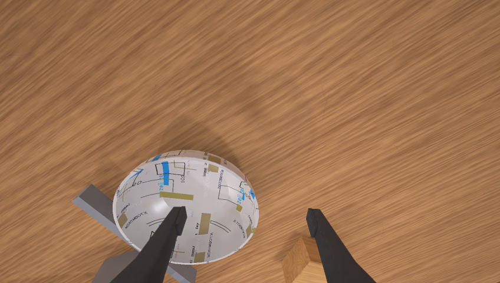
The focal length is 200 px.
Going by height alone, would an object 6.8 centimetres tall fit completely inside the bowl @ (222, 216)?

no

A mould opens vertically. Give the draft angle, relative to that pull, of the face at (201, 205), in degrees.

90°

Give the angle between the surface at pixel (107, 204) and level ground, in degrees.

90°

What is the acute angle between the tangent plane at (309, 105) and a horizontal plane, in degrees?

0°

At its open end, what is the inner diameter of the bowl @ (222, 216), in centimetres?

11.0 centimetres

